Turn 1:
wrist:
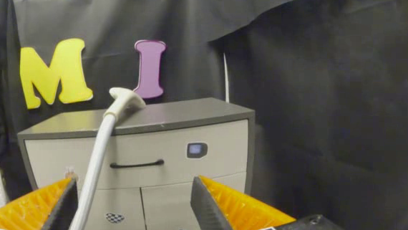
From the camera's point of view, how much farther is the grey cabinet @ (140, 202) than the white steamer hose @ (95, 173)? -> I'd say 12 cm.
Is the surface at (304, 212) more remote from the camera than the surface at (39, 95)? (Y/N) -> N.
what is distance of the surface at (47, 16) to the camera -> Around 73 cm.
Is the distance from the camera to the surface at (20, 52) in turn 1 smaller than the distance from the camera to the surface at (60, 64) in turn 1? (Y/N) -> Y.
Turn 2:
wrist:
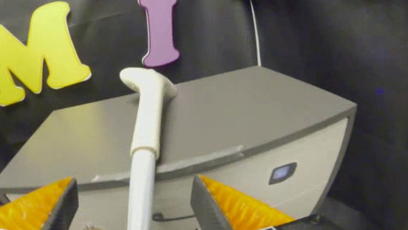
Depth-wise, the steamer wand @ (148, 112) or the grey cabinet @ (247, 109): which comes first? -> The steamer wand is closer.
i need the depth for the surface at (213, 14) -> I'd say 70 cm.
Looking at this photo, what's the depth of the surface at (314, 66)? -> Looks like 56 cm.
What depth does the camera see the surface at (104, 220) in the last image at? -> I'd say 25 cm.
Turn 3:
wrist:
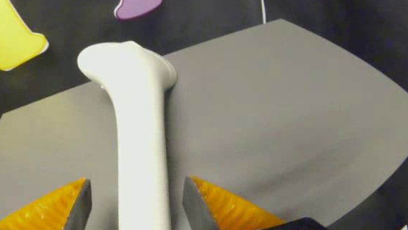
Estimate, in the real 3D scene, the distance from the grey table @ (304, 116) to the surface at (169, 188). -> Approximately 14 cm.
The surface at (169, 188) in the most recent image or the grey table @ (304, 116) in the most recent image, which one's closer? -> The nearer one is the surface at (169, 188) in the most recent image.
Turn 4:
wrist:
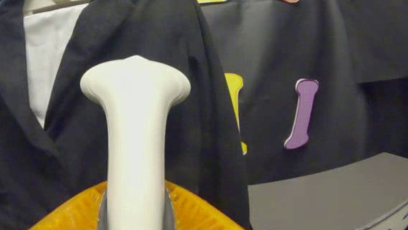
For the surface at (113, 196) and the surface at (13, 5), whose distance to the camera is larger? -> The surface at (13, 5) sits farther back.
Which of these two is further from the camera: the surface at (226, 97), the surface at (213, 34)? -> The surface at (213, 34) lies farther out.
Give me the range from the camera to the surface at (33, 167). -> The surface at (33, 167) sits about 23 cm away.
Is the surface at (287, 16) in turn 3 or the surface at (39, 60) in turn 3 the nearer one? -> It's the surface at (39, 60) in turn 3.
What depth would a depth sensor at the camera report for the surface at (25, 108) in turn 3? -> It's 28 cm away.
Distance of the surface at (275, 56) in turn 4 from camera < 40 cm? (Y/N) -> N.
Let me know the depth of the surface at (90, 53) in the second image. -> That's 63 cm.
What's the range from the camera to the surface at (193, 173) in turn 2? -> It's roughly 26 cm from the lens.
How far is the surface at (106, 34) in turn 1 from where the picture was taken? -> The depth is 86 cm.
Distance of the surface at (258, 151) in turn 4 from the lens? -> It's 80 cm away.
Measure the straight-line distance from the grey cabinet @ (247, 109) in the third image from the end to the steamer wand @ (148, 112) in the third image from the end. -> I get 16 cm.
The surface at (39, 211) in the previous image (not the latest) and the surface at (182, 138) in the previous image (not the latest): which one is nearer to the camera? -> The surface at (39, 211) in the previous image (not the latest) is the nearer one.
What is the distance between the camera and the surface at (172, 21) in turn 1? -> 95 cm.
